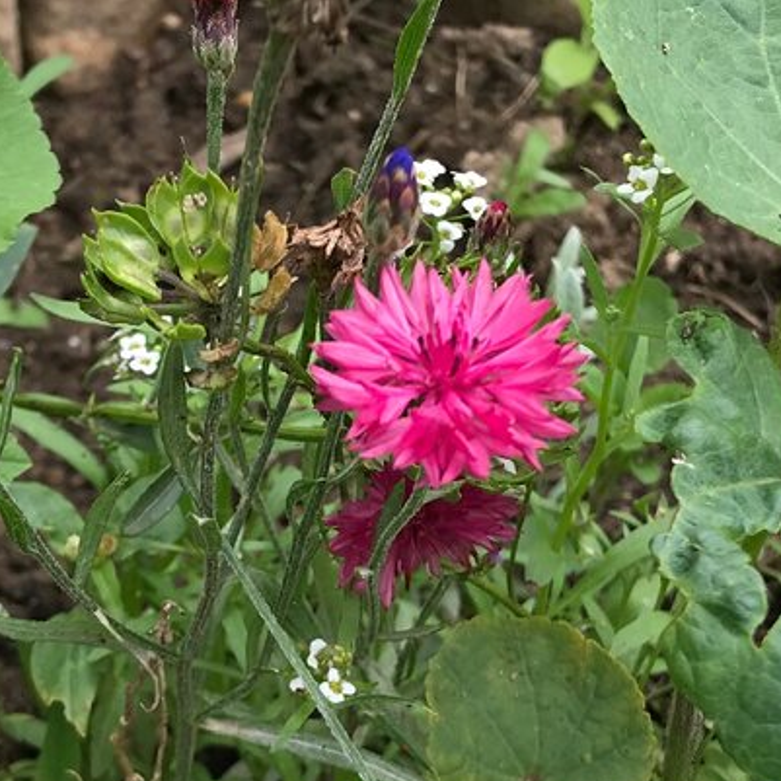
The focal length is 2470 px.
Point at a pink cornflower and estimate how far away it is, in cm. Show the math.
Pixel: (448, 372)
Edges: (310, 365), (575, 378)
Apparent span = √((575 − 310)² + (378 − 365)²) = 265 px
Physical span ≈ 3.7 cm
Distance from the camera = focal length × physical span / apparent span = 2470 × 3.7 / 265 = 34.5 cm
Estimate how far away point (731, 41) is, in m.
0.431
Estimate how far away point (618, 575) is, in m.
0.465
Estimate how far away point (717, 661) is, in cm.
37.0
